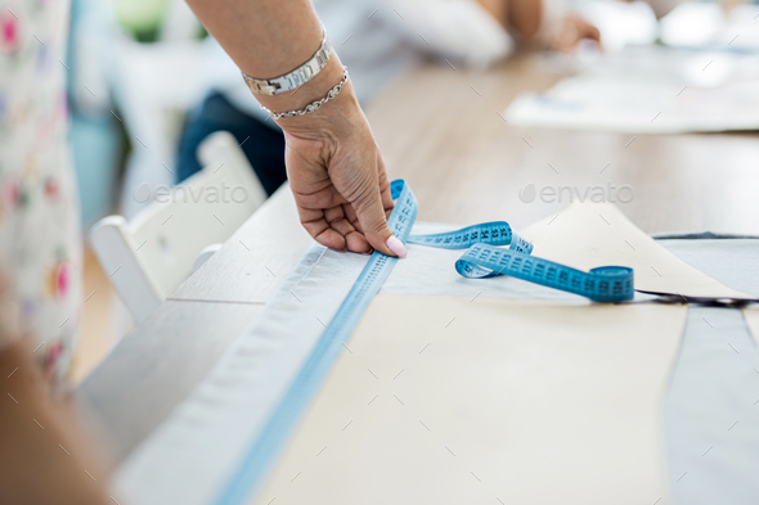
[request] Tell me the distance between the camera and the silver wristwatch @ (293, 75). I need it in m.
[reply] Approx. 0.687 meters
